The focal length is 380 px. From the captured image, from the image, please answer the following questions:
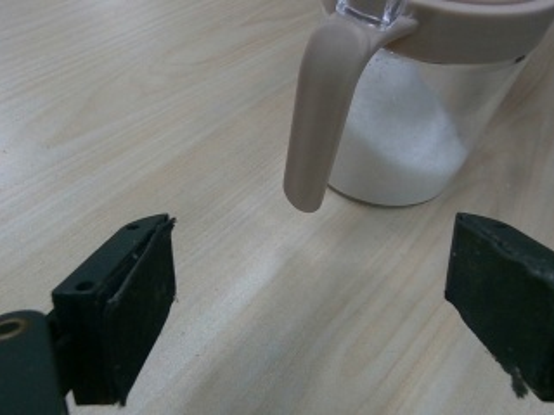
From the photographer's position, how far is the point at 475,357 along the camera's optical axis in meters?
0.135

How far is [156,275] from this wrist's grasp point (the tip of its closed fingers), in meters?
0.048

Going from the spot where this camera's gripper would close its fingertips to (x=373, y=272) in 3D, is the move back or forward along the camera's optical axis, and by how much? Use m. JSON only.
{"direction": "forward", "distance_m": 0.041}

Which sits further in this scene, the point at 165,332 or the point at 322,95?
the point at 165,332

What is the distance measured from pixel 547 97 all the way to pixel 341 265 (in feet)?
0.638

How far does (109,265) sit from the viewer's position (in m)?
0.071

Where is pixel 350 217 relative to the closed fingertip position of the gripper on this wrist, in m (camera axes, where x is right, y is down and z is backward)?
(0.022, -0.003, -0.058)

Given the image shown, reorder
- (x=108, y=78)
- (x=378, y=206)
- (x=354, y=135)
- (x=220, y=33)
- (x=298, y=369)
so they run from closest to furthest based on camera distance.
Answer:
(x=298, y=369) < (x=354, y=135) < (x=378, y=206) < (x=108, y=78) < (x=220, y=33)

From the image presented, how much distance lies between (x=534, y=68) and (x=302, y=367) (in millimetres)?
265

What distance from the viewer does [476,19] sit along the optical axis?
104 millimetres

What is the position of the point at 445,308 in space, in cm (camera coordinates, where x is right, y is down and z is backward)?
(6.7, 4.0, -14.7)

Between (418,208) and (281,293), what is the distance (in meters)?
0.079

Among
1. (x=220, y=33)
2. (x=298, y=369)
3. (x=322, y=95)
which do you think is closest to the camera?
(x=322, y=95)

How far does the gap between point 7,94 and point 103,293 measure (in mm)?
204

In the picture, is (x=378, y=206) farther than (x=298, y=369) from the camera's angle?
Yes

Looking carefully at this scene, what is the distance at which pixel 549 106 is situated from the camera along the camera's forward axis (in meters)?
0.232

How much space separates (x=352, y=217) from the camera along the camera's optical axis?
0.172 meters

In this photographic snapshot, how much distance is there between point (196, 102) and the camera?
214 mm

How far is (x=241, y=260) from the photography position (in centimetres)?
15.5

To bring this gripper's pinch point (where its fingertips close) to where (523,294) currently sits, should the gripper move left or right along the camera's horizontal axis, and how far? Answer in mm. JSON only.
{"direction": "right", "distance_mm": 36}

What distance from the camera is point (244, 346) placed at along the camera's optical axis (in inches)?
5.27

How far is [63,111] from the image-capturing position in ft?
0.668

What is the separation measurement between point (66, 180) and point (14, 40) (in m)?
0.137

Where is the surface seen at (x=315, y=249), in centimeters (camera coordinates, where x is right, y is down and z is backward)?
(1.7, 1.8, -16.0)

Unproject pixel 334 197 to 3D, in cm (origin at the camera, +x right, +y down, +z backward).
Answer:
(2.7, -0.4, -17.8)

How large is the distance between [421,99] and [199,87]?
0.137 m

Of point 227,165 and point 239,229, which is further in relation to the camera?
point 227,165
